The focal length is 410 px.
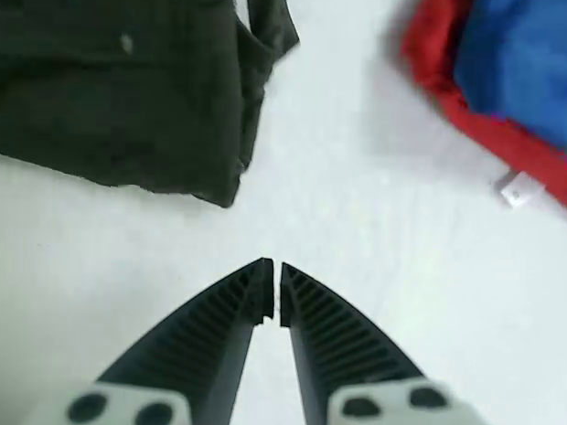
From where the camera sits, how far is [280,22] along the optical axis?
17.6 centimetres

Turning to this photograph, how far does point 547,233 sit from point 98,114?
217 millimetres

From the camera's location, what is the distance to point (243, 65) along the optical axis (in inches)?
6.95

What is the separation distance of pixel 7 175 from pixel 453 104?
19.8 centimetres

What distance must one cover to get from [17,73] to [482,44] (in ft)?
0.608

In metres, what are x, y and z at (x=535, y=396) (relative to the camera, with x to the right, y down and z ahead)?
(0.134, 0.098, 0.216)

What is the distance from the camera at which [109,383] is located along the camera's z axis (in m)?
0.080

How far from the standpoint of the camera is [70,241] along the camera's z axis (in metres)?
0.195

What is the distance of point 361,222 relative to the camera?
19.9 centimetres

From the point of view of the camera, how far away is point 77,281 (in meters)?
0.197

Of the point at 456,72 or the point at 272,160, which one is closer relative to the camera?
the point at 456,72

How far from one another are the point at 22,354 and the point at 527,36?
255mm

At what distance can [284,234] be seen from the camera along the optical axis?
19.9 cm

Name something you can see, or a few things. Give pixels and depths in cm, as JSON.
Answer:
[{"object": "white table", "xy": [405, 270], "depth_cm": 20.3}]

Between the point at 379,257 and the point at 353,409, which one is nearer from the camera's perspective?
the point at 353,409

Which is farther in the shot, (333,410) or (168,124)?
(168,124)

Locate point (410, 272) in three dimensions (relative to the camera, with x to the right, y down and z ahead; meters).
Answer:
(0.063, 0.030, 0.204)

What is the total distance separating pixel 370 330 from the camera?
0.317ft
